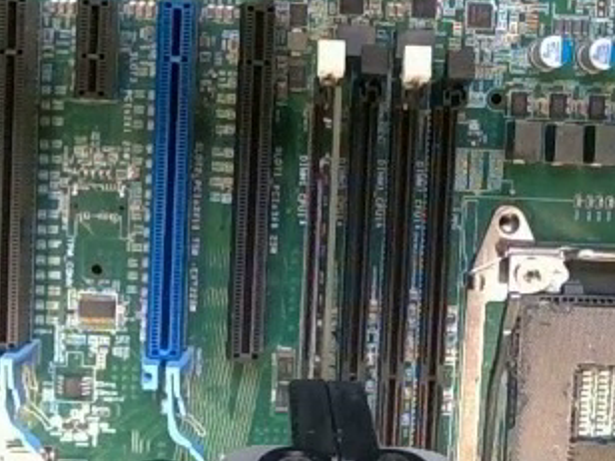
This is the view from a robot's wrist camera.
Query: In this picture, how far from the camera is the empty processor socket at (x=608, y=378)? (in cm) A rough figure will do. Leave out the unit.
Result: 21
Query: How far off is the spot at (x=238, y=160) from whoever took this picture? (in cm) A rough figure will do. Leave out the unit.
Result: 20
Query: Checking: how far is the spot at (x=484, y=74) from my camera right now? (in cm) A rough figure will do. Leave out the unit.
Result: 20
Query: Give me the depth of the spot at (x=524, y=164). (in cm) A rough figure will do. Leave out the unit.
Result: 21
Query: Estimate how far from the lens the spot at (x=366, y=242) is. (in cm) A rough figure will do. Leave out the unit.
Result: 21
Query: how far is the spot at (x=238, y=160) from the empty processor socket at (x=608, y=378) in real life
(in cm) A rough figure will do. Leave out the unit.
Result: 11
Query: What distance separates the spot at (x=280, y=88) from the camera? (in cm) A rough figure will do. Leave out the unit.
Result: 20
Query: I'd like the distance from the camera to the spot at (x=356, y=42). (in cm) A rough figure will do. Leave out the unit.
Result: 20
